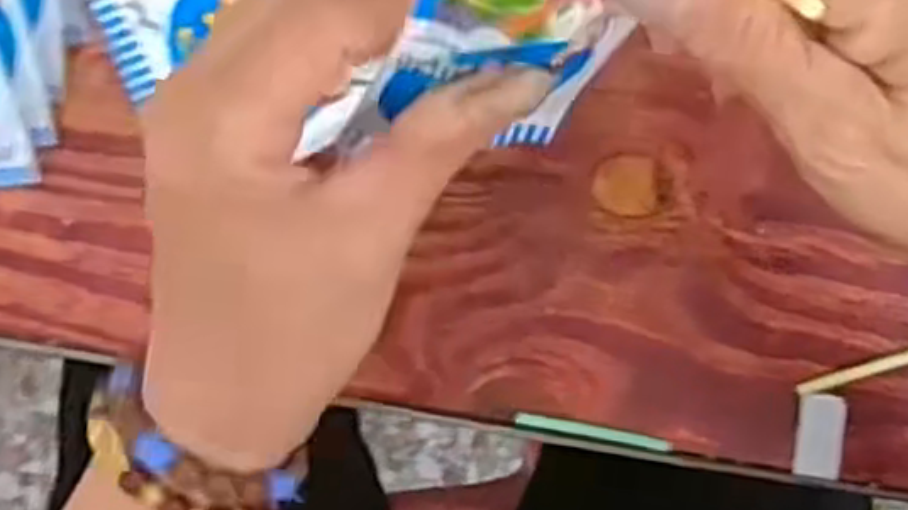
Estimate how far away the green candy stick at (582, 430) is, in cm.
40.9
